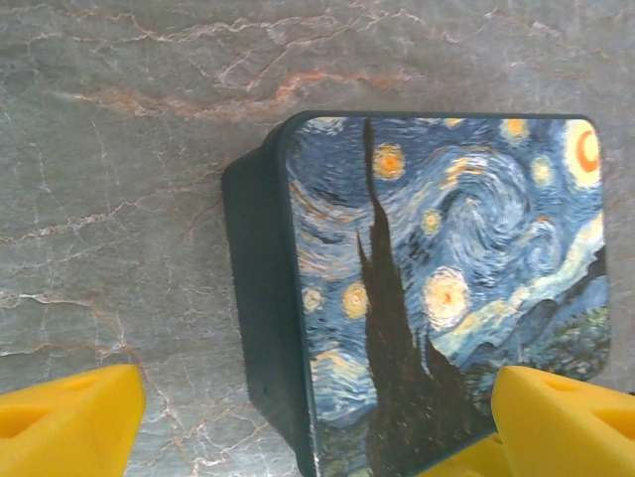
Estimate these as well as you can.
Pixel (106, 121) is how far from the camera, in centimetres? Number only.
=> 15.9
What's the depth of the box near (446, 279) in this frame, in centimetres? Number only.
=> 14.4
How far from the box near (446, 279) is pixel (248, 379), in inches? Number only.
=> 4.1
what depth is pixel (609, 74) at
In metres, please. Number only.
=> 0.335
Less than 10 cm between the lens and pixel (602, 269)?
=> No.
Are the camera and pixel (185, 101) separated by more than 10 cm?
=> Yes.
